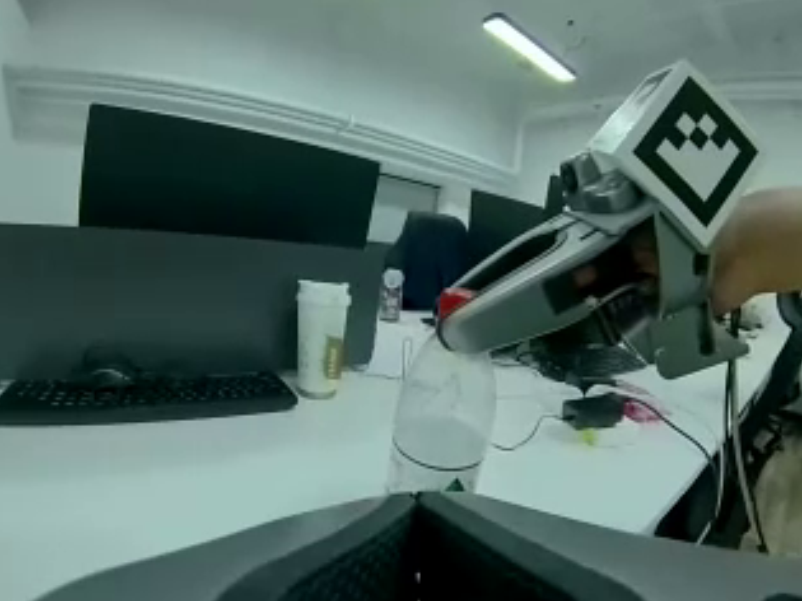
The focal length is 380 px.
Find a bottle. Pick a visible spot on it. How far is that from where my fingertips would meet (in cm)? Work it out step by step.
Where the fingertips would meet: at (431, 485), depth: about 11.0 cm
Bottle: at (441, 421), depth: about 24.2 cm
Ahead = object depth - fingertip depth = 24.2 - 11.0 = 13.2 cm
Right of the fingertips: about 1.6 cm
Down from the fingertips: about 1.9 cm
Straight-line distance = sqrt(ahead^2 + right^2 + down^2) = sqrt(13.2^2 + 1.6^2 + 1.9^2) = 13.4 cm
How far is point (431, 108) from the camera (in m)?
3.757
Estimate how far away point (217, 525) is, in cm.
30.8
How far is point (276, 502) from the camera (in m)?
0.358
